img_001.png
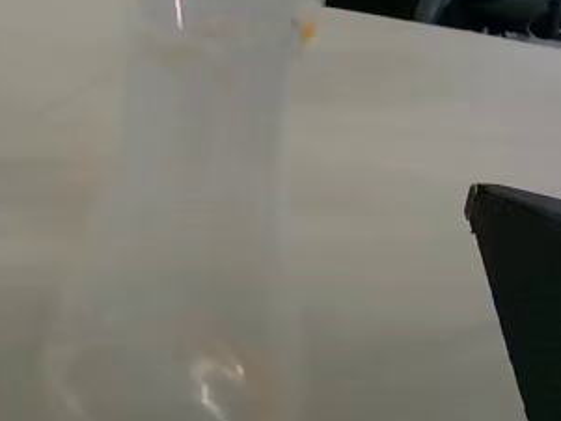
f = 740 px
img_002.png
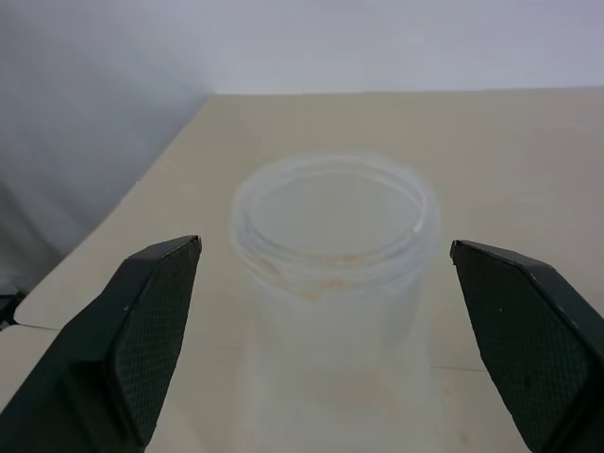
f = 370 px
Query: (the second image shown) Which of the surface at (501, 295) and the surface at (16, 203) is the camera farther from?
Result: the surface at (16, 203)
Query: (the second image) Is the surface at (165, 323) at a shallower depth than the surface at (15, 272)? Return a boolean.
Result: true
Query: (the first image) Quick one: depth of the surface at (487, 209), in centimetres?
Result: 10.4 centimeters
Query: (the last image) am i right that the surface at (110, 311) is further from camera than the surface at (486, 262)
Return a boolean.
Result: false
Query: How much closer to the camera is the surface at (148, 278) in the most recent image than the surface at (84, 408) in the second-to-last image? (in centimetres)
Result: 16.0 centimeters
